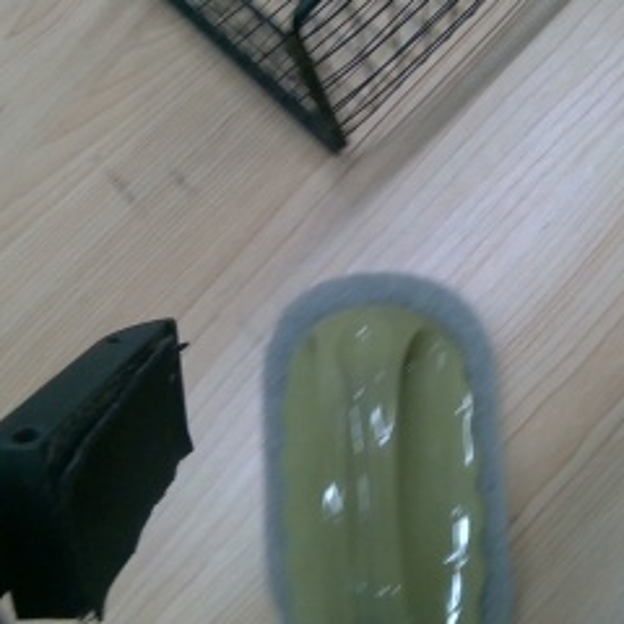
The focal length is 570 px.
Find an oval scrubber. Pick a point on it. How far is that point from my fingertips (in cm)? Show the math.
Where the fingertips would meet: pixel (409, 349), depth ≈ 11.4 cm
Oval scrubber: pixel (386, 492), depth ≈ 17.7 cm
Forward = object depth - fingertip depth = 17.7 - 11.4 = 6.3 cm
Right of the fingertips ≈ -0.2 cm
Down from the fingertips ≈ 4.9 cm
Total distance = √(forward² + right² + down²) = √(6.3² + (-0.2)² + 4.9²) = 8.0 cm
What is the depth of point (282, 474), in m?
0.206
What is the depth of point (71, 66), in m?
0.250
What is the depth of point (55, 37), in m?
0.255
